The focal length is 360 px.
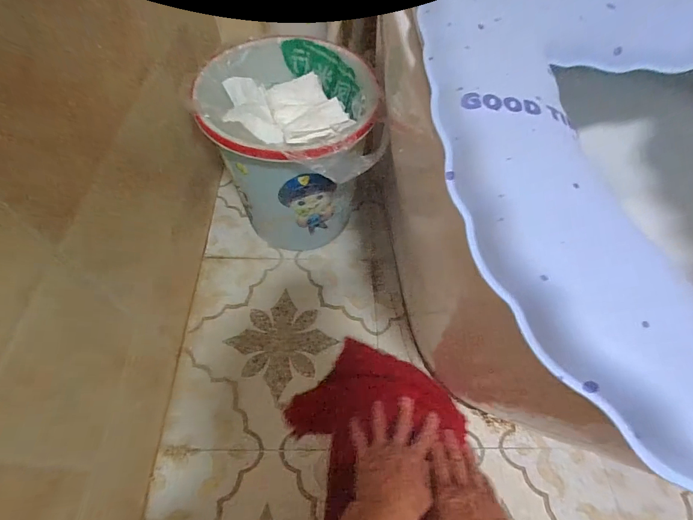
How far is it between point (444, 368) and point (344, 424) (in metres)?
0.17

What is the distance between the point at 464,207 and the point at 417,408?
1.257ft

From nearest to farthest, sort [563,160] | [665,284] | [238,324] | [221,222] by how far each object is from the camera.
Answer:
[665,284]
[563,160]
[238,324]
[221,222]

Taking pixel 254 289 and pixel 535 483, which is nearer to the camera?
pixel 535 483

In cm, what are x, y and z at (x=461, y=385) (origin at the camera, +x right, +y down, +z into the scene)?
(16.7, 18.3, 52.3)

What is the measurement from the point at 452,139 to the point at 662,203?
1.037ft

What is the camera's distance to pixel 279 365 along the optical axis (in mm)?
538

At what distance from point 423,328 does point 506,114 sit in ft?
1.31

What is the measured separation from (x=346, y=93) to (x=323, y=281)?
300 mm

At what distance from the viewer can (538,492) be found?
0.46 meters

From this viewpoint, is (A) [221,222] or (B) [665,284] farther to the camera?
(A) [221,222]

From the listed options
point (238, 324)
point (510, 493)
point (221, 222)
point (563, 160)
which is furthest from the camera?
point (221, 222)

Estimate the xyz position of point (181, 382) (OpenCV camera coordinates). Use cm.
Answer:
(-23.8, 17.7, 51.8)

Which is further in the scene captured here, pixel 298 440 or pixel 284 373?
pixel 284 373

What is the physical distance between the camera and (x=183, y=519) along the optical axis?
0.43 m

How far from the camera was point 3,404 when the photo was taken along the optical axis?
26.5cm

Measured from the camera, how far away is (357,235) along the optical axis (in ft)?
2.13

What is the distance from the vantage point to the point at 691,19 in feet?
0.97

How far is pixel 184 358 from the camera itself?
1.762 ft

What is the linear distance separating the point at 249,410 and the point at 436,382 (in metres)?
0.27

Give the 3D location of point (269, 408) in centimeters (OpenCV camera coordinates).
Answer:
(-10.7, 20.9, 50.1)

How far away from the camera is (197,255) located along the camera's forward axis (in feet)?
1.96

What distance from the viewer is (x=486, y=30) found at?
26.3cm
